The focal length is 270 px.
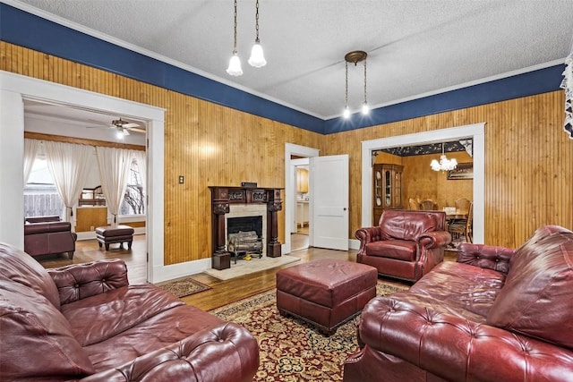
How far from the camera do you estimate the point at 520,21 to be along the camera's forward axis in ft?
9.41

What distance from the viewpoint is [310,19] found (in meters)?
2.84

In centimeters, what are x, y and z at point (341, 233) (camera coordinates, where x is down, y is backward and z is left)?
(89, -566, -117)

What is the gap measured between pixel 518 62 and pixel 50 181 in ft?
32.8

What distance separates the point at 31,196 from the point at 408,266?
858 centimetres

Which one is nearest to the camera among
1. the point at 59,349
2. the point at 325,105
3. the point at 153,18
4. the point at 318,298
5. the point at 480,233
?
the point at 59,349

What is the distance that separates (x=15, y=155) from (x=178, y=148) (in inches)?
65.8

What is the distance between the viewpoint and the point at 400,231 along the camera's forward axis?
4051 millimetres

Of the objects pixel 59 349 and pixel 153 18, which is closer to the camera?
pixel 59 349

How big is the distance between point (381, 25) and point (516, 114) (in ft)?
9.00

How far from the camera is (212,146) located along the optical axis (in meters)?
4.26

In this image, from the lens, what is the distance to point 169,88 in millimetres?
3762

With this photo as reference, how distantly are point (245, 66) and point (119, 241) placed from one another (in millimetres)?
4461

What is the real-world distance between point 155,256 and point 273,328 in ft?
6.88

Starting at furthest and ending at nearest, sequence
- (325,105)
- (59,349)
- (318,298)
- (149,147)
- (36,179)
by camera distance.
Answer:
(36,179)
(325,105)
(149,147)
(318,298)
(59,349)

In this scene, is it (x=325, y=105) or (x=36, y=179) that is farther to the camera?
(x=36, y=179)

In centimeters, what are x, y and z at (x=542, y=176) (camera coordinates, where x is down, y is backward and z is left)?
(-21, -384, -368)

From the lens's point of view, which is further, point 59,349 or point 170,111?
point 170,111

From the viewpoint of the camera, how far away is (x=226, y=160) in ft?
14.6

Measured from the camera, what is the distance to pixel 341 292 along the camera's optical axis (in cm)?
222

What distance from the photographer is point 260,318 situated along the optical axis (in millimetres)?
2531

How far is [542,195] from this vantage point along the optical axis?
3.83 metres

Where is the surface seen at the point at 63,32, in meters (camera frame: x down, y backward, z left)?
(-1.73, -2.90, 2.43)
